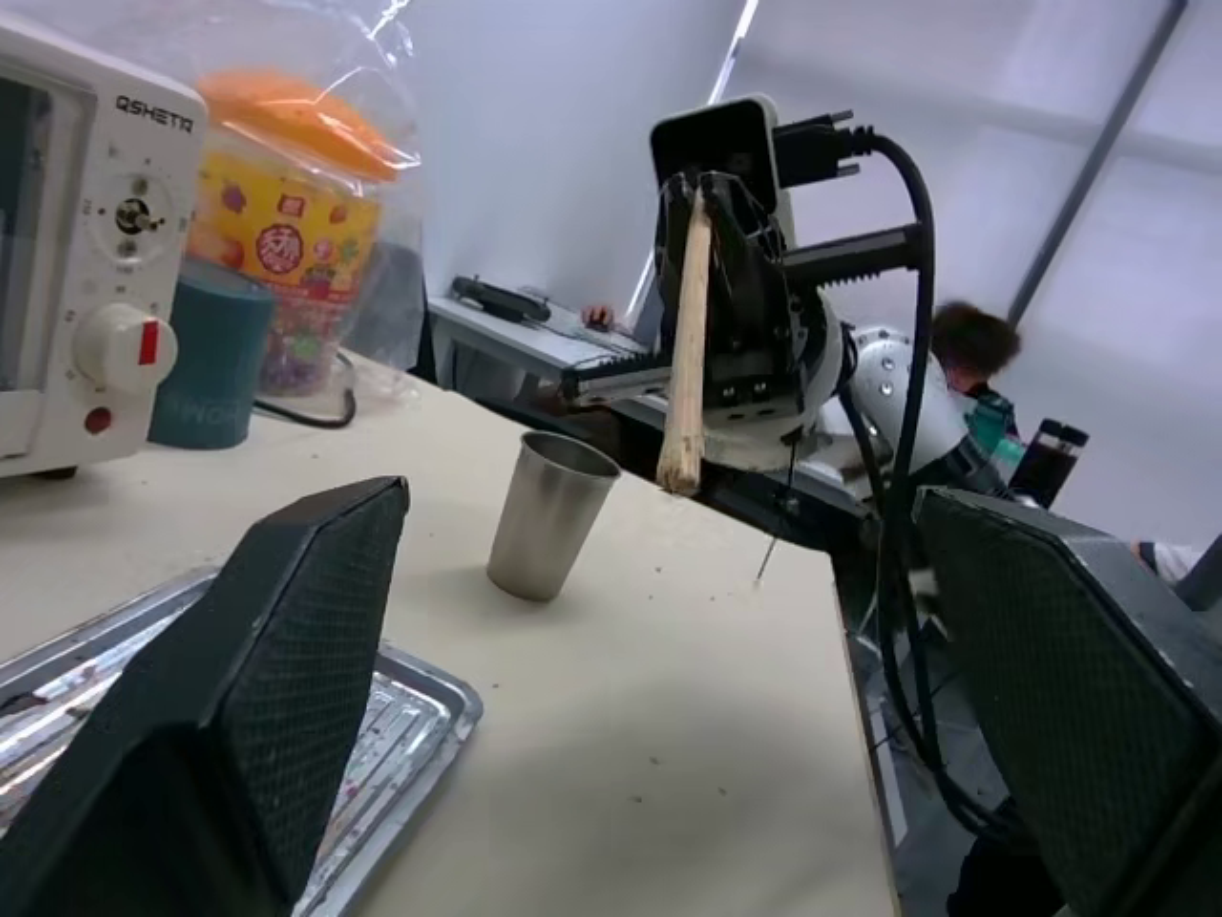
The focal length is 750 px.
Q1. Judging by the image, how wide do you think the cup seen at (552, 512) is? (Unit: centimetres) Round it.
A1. About 5 centimetres.

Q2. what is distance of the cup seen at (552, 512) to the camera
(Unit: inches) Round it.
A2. Close to 17 inches.

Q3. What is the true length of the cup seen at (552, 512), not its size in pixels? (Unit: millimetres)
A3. Around 103 millimetres, longest side.

